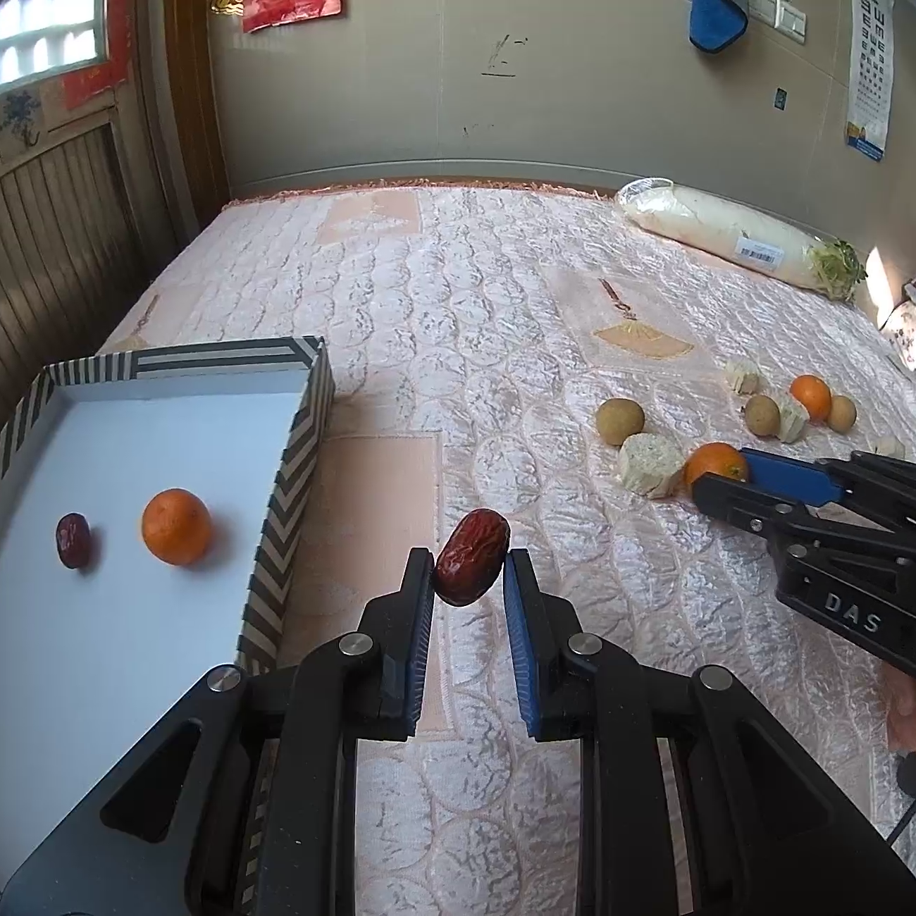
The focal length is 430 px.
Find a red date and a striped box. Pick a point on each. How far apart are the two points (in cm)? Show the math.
Red date: pixel (471, 556), depth ≈ 11.5 cm
Striped box: pixel (292, 451), depth ≈ 15.6 cm
Gap in the image plane ≈ 7.4 cm
Depth gap = 15.6 - 11.5 = 4.1 cm
Total distance = √(gap in the image plane² + depth gap²) = √(7.4² + 4.1²) = 8.5 cm
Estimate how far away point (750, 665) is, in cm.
13.9
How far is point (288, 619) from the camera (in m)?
0.148
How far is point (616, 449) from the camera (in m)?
0.209
